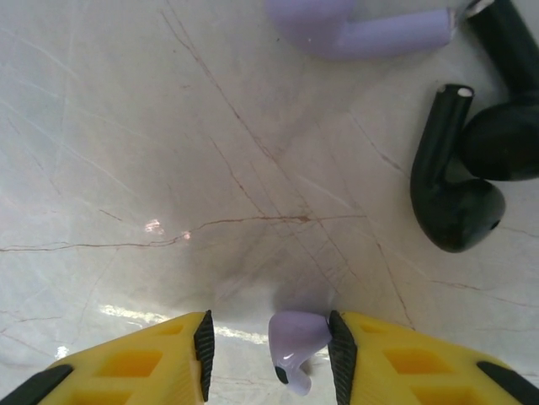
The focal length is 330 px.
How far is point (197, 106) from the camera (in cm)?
7.4
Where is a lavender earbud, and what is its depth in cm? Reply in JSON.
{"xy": [317, 25], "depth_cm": 5.6}
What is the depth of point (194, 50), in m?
0.07
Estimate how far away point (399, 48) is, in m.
0.06
